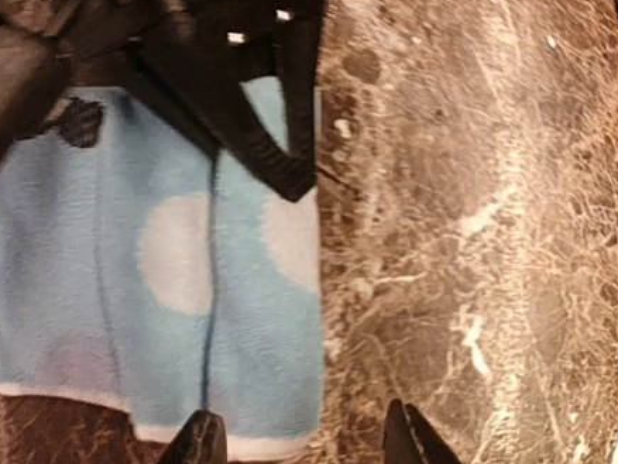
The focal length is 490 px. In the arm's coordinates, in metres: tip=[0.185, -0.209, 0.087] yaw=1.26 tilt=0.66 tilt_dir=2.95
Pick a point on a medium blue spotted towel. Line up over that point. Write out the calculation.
Medium blue spotted towel: pixel (126, 272)
Where the gripper would land: (321, 376)
Gap right in the image ≈ -0.071 m
Gap up in the image ≈ 0.036 m
Image right, in the arm's axes = (cos(yaw), sin(yaw)) = (cos(1.26), sin(1.26)) = (0.306, 0.952)
Image up, in the arm's axes = (-sin(yaw), cos(yaw)) = (-0.952, 0.306)
Move = gap right * image right + gap up * image up = -0.071 * (0.306, 0.952) + 0.036 * (-0.952, 0.306) = (-0.056, -0.057) m
Goal = tip + move = (0.185, -0.209) + (-0.056, -0.057) = (0.129, -0.266) m
Length of the move = sqrt((-0.056)^2 + (-0.057)^2) = 0.080 m
Lined up before moving (within 0.02 m)? 0.080 >= 0.02, so no
